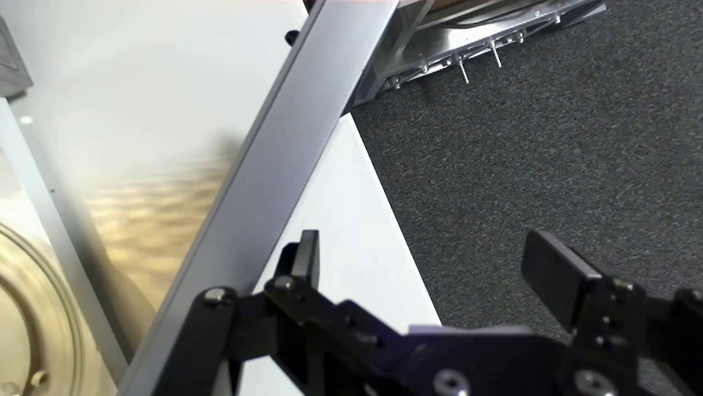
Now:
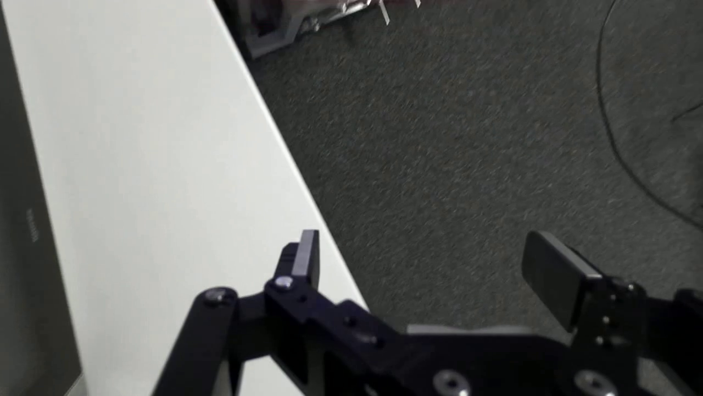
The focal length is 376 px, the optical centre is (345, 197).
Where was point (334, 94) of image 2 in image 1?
[410, 148]
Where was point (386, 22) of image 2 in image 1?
[466, 81]
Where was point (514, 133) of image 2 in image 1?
[602, 193]
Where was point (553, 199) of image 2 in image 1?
[651, 269]
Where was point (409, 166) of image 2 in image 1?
[484, 222]
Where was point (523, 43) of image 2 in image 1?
[611, 101]
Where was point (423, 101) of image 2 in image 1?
[500, 157]
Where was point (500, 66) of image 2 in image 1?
[584, 124]
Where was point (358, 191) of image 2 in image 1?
[429, 244]
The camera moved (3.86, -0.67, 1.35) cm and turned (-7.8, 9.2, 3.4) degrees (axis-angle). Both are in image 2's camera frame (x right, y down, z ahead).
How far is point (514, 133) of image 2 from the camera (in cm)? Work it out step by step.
Same point in image 1: (602, 193)
Lens distortion: small
Corrected for the turn = (602, 193) rotated by (7.8, -9.2, -3.4) degrees = (522, 132)
Shift in x = 522 - 514 = 8 px, too small to triangulate
Depth ≈ 158.3 cm
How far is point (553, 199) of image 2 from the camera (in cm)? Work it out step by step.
Same point in image 1: (651, 269)
Lens distortion: small
Corrected for the turn = (651, 269) rotated by (7.8, -9.2, -3.4) degrees = (560, 198)
Shift in x = 560 - 553 = 7 px, too small to triangulate
Depth ≈ 169.5 cm
